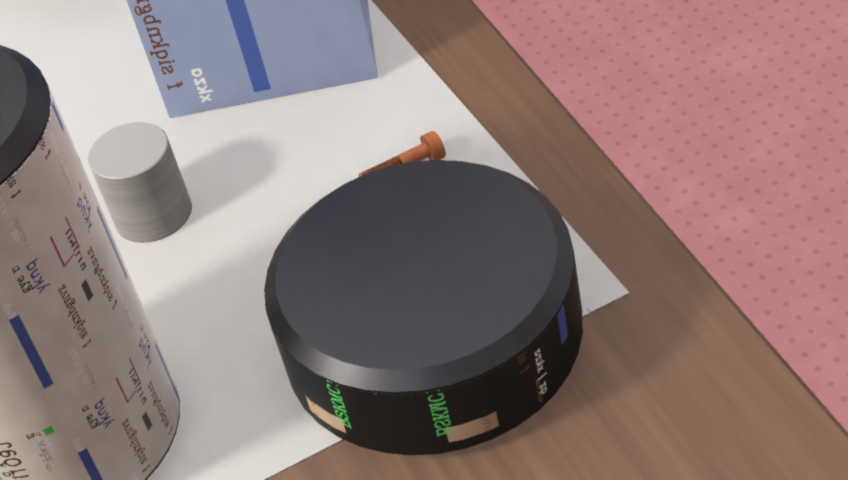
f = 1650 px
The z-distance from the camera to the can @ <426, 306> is 0.43 m.
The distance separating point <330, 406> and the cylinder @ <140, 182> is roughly 0.11 m.
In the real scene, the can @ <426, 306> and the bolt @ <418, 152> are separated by 0.10 m, point to point.
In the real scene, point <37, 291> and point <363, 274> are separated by 0.09 m, point to point.
